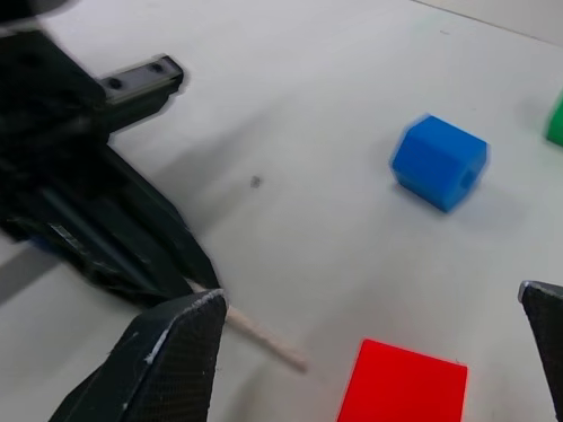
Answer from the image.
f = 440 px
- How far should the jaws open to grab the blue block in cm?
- 3.6 centimetres
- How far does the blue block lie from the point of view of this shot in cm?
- 17.3 centimetres
